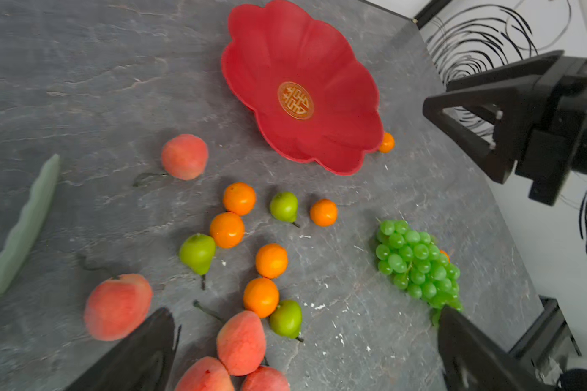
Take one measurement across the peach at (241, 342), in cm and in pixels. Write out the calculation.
Real span ≈ 3.9 cm
Edge pixels: (217, 345), (265, 341)
Span in the image = sqrt((265 - 217)^2 + (345 - 341)^2) = 48 px
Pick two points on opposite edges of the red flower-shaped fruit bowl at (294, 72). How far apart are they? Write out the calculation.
Real span ≈ 24.7 cm
Edge pixels: (247, 4), (359, 168)
Span in the image = sqrt((359 - 247)^2 + (168 - 4)^2) = 199 px
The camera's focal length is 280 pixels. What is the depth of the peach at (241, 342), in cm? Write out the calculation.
Distance = focal length * real span / span in the image = 280 * 3.9 / 48 = 22.8 cm
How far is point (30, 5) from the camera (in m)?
0.276
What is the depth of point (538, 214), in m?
0.637
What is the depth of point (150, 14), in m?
0.345
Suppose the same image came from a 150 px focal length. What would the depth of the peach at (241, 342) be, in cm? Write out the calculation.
Distance = focal length * real span / span in the image = 150 * 3.9 / 48 = 12.2 cm
